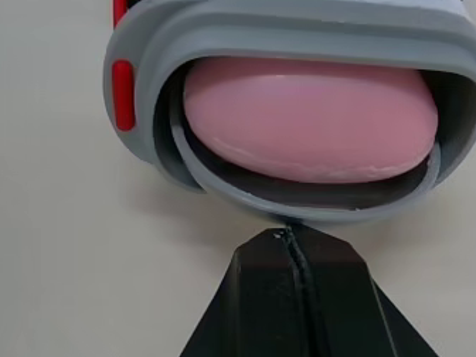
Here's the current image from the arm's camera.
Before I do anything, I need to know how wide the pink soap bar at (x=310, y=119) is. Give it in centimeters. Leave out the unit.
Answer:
2.2
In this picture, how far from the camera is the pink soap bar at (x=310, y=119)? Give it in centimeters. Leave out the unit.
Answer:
10.0
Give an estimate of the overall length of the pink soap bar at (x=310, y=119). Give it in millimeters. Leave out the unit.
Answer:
48
